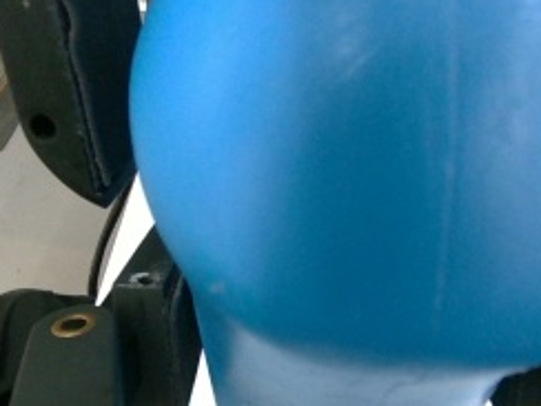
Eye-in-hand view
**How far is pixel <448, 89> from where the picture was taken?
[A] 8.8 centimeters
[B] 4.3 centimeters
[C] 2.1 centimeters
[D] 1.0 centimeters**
[B] 4.3 centimeters

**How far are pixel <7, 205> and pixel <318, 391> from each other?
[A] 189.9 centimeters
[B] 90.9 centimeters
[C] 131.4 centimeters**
[C] 131.4 centimeters

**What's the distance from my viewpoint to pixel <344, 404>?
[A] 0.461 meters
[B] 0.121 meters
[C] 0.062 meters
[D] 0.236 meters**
[C] 0.062 meters

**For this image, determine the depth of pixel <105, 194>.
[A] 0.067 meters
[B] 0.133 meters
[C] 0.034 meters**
[A] 0.067 meters

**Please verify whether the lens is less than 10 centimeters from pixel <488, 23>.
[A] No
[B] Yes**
[B] Yes

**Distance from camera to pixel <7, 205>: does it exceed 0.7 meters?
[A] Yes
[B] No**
[A] Yes

